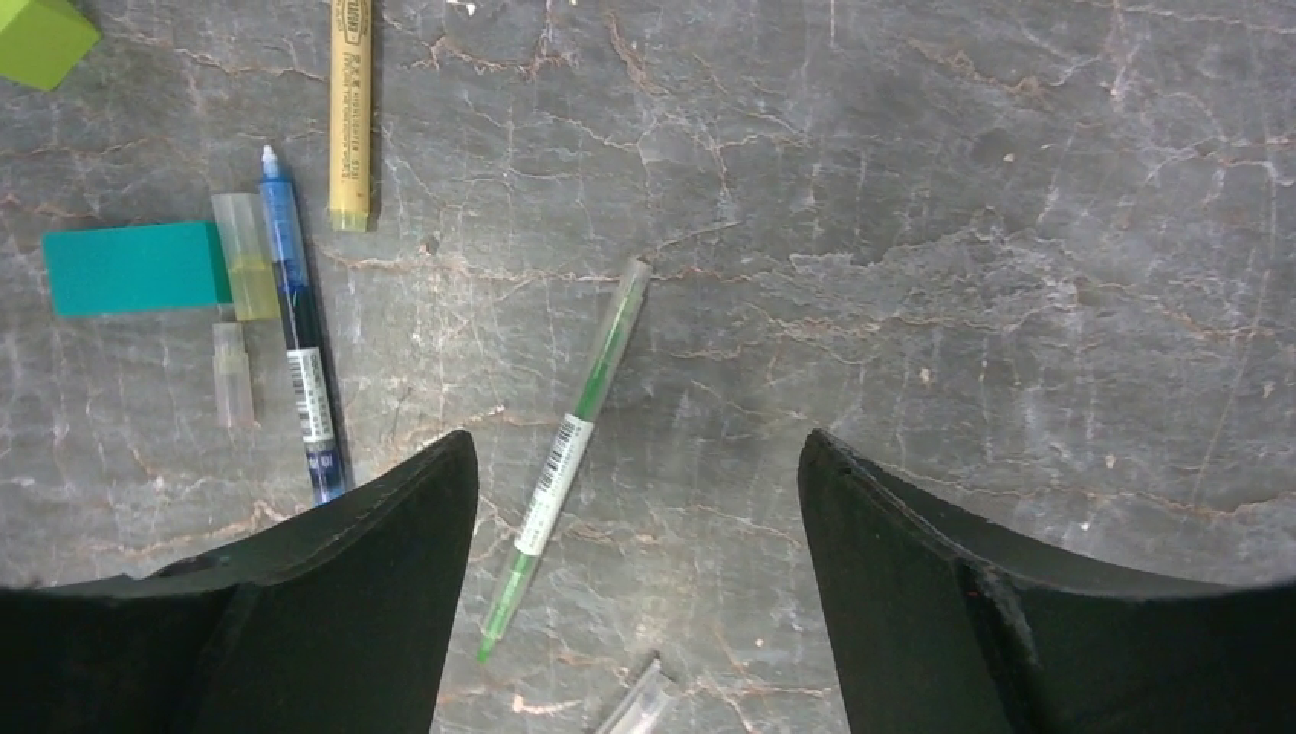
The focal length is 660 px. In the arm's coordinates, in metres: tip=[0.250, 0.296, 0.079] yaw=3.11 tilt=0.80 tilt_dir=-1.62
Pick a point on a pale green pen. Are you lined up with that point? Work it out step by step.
Pale green pen: pixel (573, 436)
Spot straight below the gripper: (637, 400)
Error right in the picture ≈ -0.021 m
Error up in the picture ≈ -0.011 m
Picture right, in the arm's axes = (cos(yaw), sin(yaw)) = (cos(3.11), sin(3.11)) = (-1.000, 0.032)
Picture up, in the arm's axes = (-sin(yaw), cos(yaw)) = (-0.032, -1.000)
Move = error right * picture right + error up * picture up = -0.021 * (-1.000, 0.032) + (-0.011) * (-0.032, -1.000) = (0.021, 0.010) m
Goal = tip + move = (0.250, 0.296) + (0.021, 0.010) = (0.271, 0.306) m
Distance to move = sqrt(0.021^2 + 0.010^2) = 0.023 m
Lined up (within 0.02 m)? 0.023 >= 0.02, so no
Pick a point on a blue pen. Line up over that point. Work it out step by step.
Blue pen: pixel (300, 367)
Spot straight below the gripper: (637, 400)
Error right in the picture ≈ -0.105 m
Error up in the picture ≈ 0.013 m
Picture right, in the arm's axes = (cos(yaw), sin(yaw)) = (cos(3.11), sin(3.11)) = (-1.000, 0.032)
Picture up, in the arm's axes = (-sin(yaw), cos(yaw)) = (-0.032, -1.000)
Move = error right * picture right + error up * picture up = -0.105 * (-1.000, 0.032) + 0.013 * (-0.032, -1.000) = (0.105, -0.016) m
Goal = tip + move = (0.250, 0.296) + (0.105, -0.016) = (0.355, 0.280) m
Distance to move = sqrt(0.105^2 + (-0.016)^2) = 0.106 m
Lined up already (within 0.02 m)? 0.106 >= 0.02, so no
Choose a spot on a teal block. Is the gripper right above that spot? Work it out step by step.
Teal block: pixel (130, 268)
Spot straight below the gripper: (637, 400)
Error right in the picture ≈ -0.152 m
Error up in the picture ≈ 0.043 m
Picture right, in the arm's axes = (cos(yaw), sin(yaw)) = (cos(3.11), sin(3.11)) = (-1.000, 0.032)
Picture up, in the arm's axes = (-sin(yaw), cos(yaw)) = (-0.032, -1.000)
Move = error right * picture right + error up * picture up = -0.152 * (-1.000, 0.032) + 0.043 * (-0.032, -1.000) = (0.151, -0.048) m
Goal = tip + move = (0.250, 0.296) + (0.151, -0.048) = (0.401, 0.248) m
Distance to move = sqrt(0.151^2 + (-0.048)^2) = 0.158 m
Lined up (within 0.02 m)? 0.158 >= 0.02, so no
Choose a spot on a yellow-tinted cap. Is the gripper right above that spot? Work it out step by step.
Yellow-tinted cap: pixel (245, 256)
Spot straight below the gripper: (637, 400)
Error right in the picture ≈ -0.120 m
Error up in the picture ≈ 0.047 m
Picture right, in the arm's axes = (cos(yaw), sin(yaw)) = (cos(3.11), sin(3.11)) = (-1.000, 0.032)
Picture up, in the arm's axes = (-sin(yaw), cos(yaw)) = (-0.032, -1.000)
Move = error right * picture right + error up * picture up = -0.120 * (-1.000, 0.032) + 0.047 * (-0.032, -1.000) = (0.118, -0.051) m
Goal = tip + move = (0.250, 0.296) + (0.118, -0.051) = (0.368, 0.245) m
Distance to move = sqrt(0.118^2 + (-0.051)^2) = 0.129 m
Lined up (within 0.02 m)? 0.129 >= 0.02, so no
